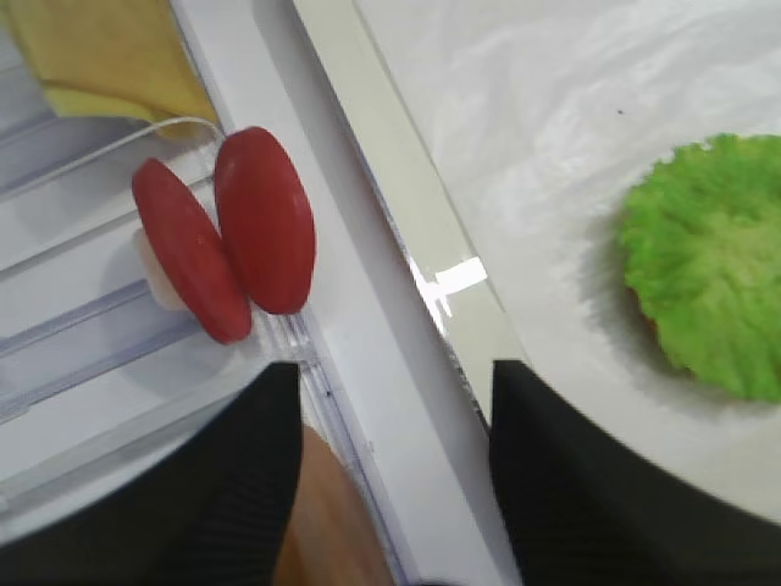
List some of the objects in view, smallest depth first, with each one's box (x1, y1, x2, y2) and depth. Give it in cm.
1. red oval object: [132, 159, 251, 344], 23.4 cm
2. red oval object: [215, 127, 316, 314], 23.9 cm
3. yellow cloth: [0, 0, 217, 122], 25.4 cm
4. green lettuce: [619, 134, 781, 402], 26.5 cm

